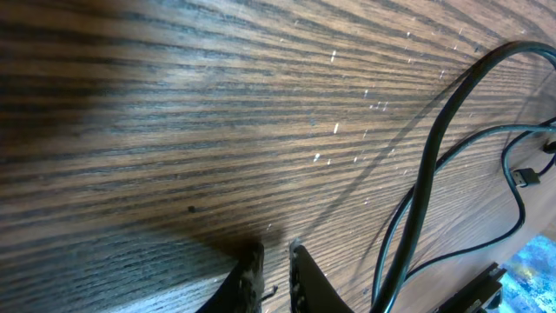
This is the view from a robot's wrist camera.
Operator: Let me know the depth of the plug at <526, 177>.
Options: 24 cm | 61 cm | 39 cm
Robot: 24 cm
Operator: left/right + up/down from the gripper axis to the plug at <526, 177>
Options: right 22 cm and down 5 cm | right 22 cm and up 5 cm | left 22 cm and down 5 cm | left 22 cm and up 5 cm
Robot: right 22 cm and down 5 cm
